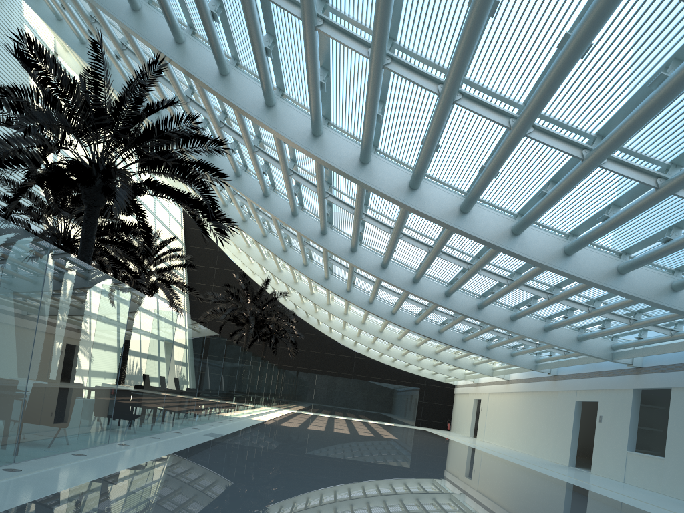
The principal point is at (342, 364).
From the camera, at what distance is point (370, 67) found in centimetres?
714

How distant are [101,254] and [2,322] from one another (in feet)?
37.4

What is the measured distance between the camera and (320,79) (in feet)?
28.0

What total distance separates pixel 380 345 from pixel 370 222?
837 inches

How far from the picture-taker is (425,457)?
1603cm

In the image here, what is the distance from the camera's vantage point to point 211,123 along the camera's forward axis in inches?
581

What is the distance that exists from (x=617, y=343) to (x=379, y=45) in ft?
38.9

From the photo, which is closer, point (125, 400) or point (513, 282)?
point (125, 400)

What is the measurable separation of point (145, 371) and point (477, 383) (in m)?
26.2

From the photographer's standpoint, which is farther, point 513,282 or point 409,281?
point 409,281

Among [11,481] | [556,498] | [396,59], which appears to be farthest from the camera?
[556,498]

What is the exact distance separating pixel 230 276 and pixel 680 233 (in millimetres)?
35224

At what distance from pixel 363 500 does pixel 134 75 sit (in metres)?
12.3

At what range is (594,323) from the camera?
1523 cm

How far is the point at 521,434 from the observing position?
25.4 meters

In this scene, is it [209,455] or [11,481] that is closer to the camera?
[11,481]

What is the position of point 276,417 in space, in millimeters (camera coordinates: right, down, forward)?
(-3138, 2493, 27774)

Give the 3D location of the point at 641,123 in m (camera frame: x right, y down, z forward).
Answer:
(3.03, -2.44, 5.89)

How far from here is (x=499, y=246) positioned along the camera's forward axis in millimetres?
9931

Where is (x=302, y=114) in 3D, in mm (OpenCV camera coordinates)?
(-672, -4305, 10015)

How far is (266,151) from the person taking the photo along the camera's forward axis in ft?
45.0

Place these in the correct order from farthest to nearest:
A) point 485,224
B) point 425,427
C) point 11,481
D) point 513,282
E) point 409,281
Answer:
point 425,427
point 409,281
point 513,282
point 485,224
point 11,481

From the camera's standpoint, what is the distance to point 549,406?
74.0ft
